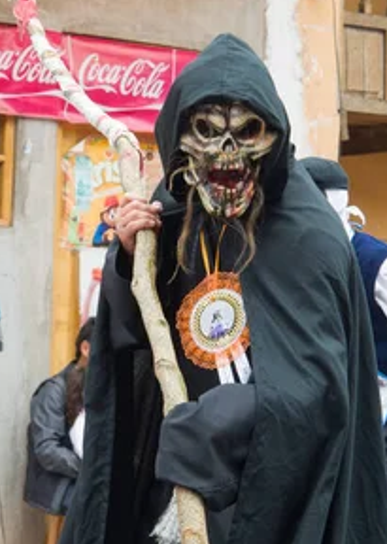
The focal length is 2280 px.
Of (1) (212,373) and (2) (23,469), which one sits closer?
(1) (212,373)

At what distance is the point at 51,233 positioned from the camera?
549 inches

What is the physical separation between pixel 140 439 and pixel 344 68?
9.38 m

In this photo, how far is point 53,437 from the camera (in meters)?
13.3

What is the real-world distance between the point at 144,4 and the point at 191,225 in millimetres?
8337

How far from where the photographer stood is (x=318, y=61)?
15.3m

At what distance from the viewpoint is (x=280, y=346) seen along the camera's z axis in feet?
19.6

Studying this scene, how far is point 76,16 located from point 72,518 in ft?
26.7

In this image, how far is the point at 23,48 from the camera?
13693mm

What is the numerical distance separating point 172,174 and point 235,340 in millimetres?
499

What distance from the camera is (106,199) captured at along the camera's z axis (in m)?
14.2

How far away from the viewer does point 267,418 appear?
5.88 meters

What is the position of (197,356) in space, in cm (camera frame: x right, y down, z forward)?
(1, 23, 611)

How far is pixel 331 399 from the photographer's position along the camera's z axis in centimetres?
595

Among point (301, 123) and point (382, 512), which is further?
point (301, 123)

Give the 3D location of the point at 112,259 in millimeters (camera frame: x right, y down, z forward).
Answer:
(-223, -34, 6265)

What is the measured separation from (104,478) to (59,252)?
7.84m

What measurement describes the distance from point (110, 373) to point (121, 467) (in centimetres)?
26

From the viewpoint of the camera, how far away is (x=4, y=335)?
45.1ft

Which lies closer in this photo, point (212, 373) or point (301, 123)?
point (212, 373)

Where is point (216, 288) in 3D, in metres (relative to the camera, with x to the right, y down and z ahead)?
(0.06, 0.04, 6.12)
